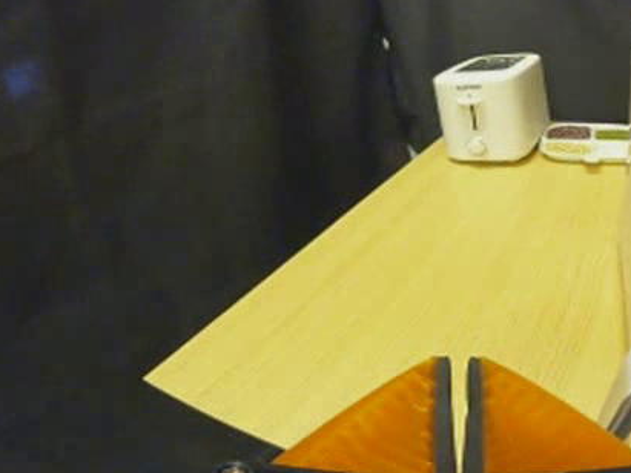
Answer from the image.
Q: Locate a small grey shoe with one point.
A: not found
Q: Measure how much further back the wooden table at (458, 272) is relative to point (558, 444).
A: 375 mm
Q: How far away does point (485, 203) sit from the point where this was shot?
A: 569 mm
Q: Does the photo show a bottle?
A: no
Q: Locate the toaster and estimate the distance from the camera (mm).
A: (490, 106), 607 mm
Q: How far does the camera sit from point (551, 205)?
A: 530 mm
